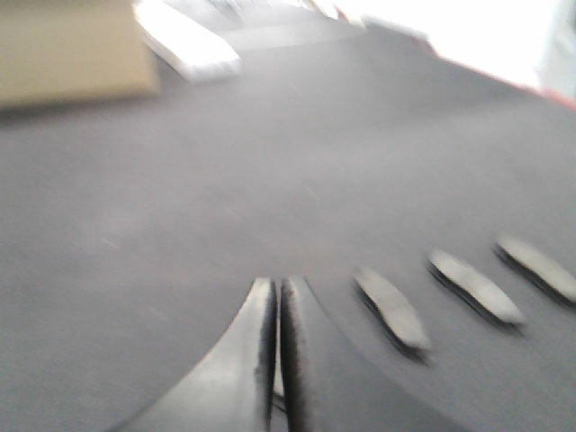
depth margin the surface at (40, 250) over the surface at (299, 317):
451 mm
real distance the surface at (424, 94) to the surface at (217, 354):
994 mm
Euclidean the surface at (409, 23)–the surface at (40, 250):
1218 mm
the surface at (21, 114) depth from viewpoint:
937 mm
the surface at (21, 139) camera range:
835 mm
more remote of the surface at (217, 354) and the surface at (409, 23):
the surface at (409, 23)
